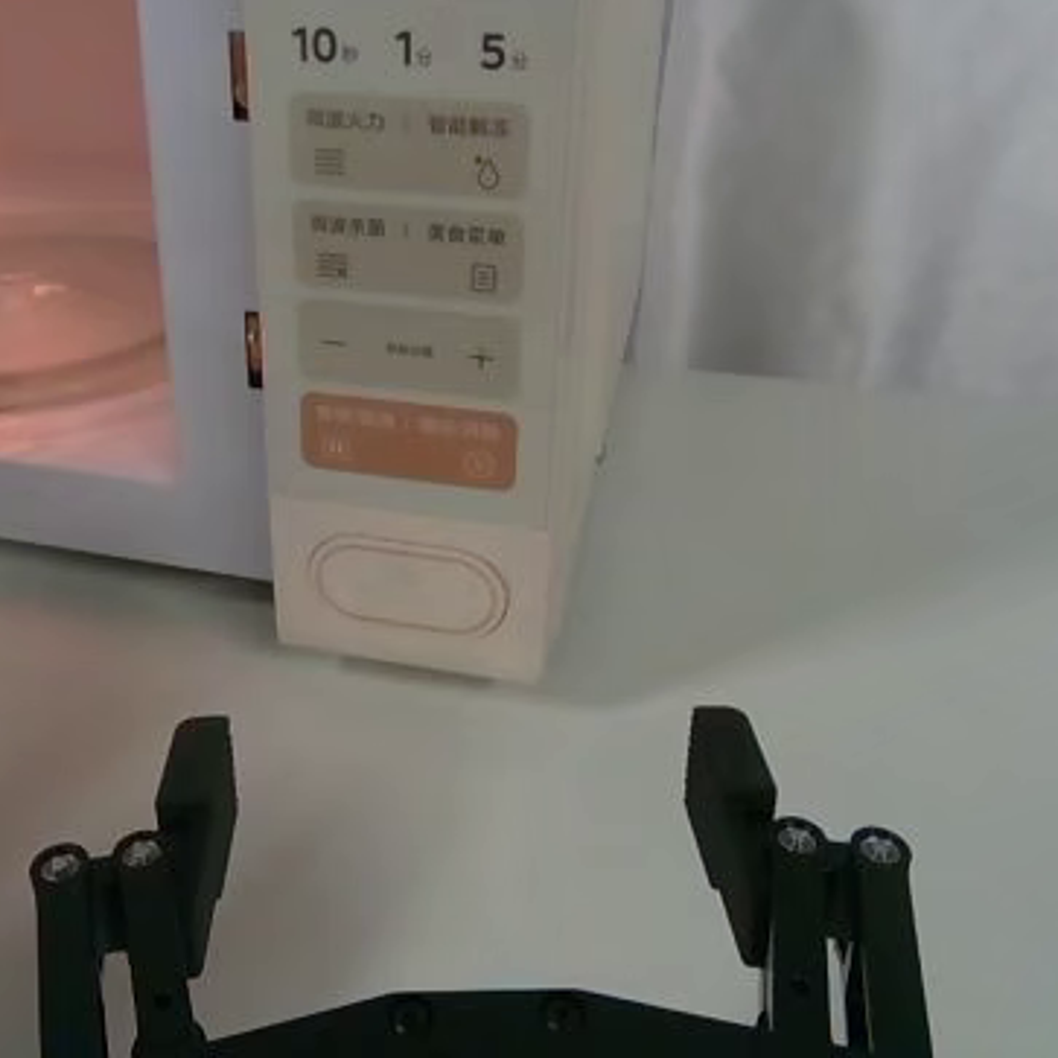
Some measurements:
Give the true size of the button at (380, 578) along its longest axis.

Around 5.6 centimeters.

